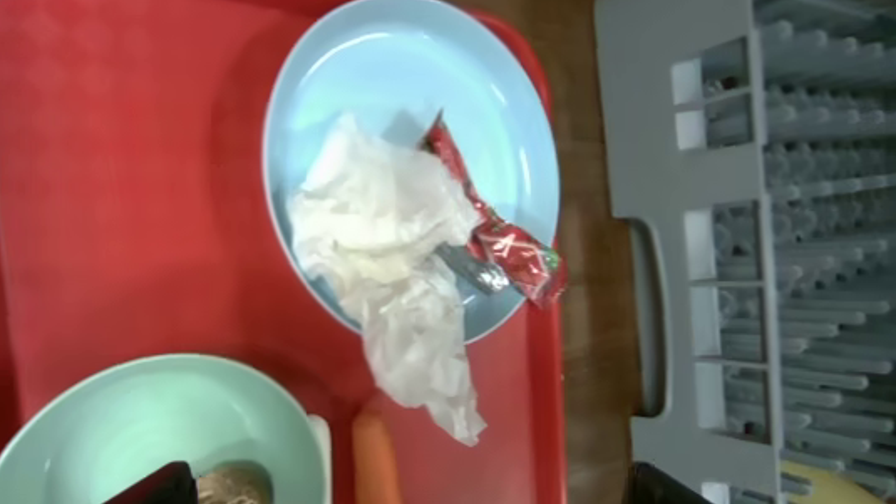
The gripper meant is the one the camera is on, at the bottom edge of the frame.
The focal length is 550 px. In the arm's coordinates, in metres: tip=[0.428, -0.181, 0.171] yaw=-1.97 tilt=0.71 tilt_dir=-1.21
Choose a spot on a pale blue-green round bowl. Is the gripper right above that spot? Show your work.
Pale blue-green round bowl: pixel (188, 407)
Spot straight below the gripper: (221, 381)
Gap right in the image ≈ -0.009 m
Gap up in the image ≈ -0.015 m
Image right, in the arm's axes = (cos(yaw), sin(yaw)) = (cos(-1.97), sin(-1.97)) = (-0.389, -0.921)
Image up, in the arm's axes = (-sin(yaw), cos(yaw)) = (0.921, -0.389)
Move = gap right × image right + gap up × image up = -0.009 × (-0.389, -0.921) + (-0.015) × (0.921, -0.389) = (-0.010, 0.014) m
Goal = tip + move = (0.428, -0.181) + (-0.010, 0.014) = (0.418, -0.167) m
Distance to move = √((-0.010)² + 0.014²) = 0.017 m
Lined up (within 0.02 m)? 0.017 < 0.02, so yes
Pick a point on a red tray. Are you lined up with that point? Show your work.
Red tray: pixel (118, 263)
Spot straight below the gripper: (221, 381)
Gap right in the image ≈ -0.036 m
Gap up in the image ≈ 0.048 m
Image right, in the arm's axes = (cos(yaw), sin(yaw)) = (cos(-1.97), sin(-1.97)) = (-0.389, -0.921)
Image up, in the arm's axes = (-sin(yaw), cos(yaw)) = (0.921, -0.389)
Move = gap right × image right + gap up × image up = -0.036 × (-0.389, -0.921) + 0.048 × (0.921, -0.389) = (0.058, 0.014) m
Goal = tip + move = (0.428, -0.181) + (0.058, 0.014) = (0.486, -0.167) m
Distance to move = √(0.058² + 0.014²) = 0.060 m
Lined up (within 0.02 m)? 0.060 ≥ 0.02, so no
